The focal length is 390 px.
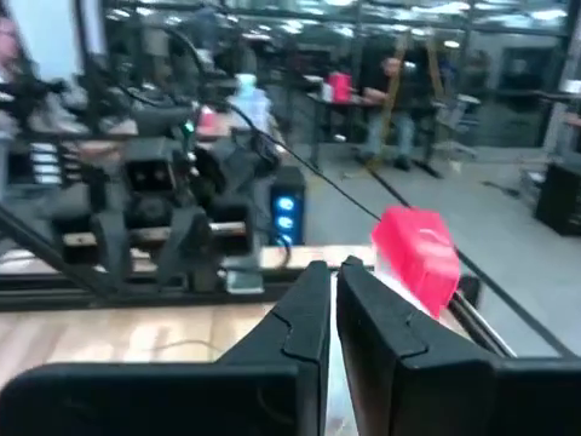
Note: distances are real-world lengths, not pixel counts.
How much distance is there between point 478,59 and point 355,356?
5.239 meters

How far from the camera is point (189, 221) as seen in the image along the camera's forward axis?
354 mm

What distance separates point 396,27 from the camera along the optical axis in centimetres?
425.3

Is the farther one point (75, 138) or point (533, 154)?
point (533, 154)

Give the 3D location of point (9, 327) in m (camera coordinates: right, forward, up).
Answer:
(-0.367, 0.520, -0.143)

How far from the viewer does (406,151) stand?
4.517 meters

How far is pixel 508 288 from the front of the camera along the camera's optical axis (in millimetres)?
2301

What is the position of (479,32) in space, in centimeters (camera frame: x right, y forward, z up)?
(216.4, 439.7, 212.1)

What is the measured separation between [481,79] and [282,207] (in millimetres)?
3547

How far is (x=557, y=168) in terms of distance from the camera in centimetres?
305.2

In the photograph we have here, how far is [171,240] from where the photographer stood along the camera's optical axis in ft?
1.108

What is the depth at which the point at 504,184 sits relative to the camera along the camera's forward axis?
4.145 m

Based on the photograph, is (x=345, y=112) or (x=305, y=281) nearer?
(x=305, y=281)

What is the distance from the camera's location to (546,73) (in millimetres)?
4547

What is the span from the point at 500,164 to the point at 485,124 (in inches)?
21.29

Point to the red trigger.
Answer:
(419, 257)

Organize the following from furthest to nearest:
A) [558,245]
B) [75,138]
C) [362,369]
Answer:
[558,245], [75,138], [362,369]

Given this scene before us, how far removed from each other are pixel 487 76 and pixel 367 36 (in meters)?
1.538
